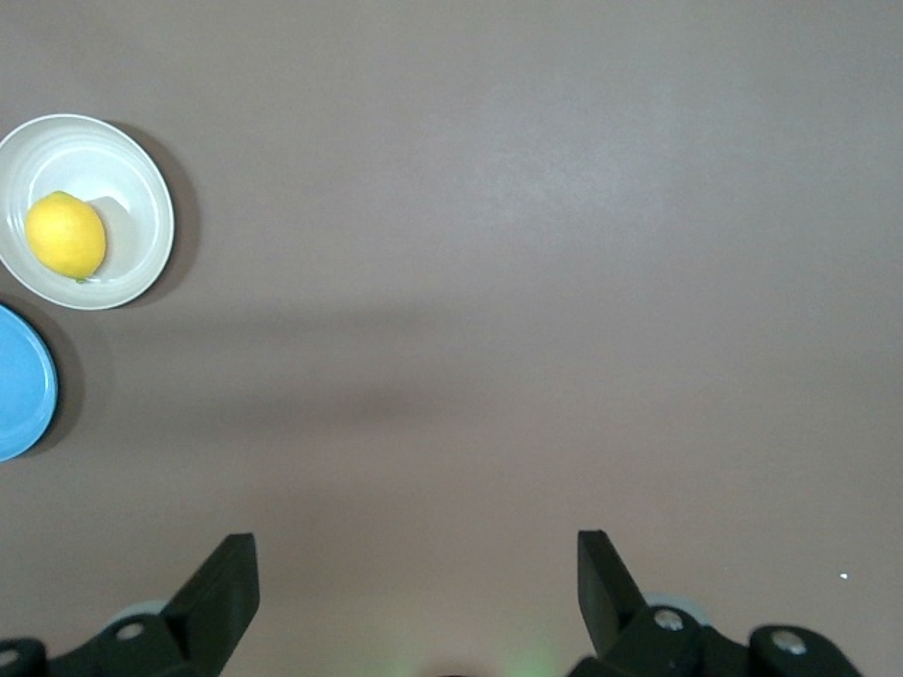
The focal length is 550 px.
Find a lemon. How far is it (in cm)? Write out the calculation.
Pixel: (64, 229)
Endpoints: (49, 266), (82, 202)
Size in pixels = √((82 − 49)² + (266 − 202)²) = 72 px
True size ≈ 7.1 cm
Distance = focal length × true size ÷ size in pixels = 550 × 7.1 ÷ 72 = 54.2 cm
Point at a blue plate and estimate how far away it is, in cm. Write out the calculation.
Pixel: (26, 363)
Endpoints: (28, 325), (28, 447)
Size in pixels = 447 − 325 = 122 px
True size ≈ 13.8 cm
Distance = focal length × true size ÷ size in pixels = 550 × 13.8 ÷ 122 = 62.2 cm
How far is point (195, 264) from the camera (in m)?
0.589
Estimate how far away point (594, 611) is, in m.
0.132
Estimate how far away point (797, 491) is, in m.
0.621
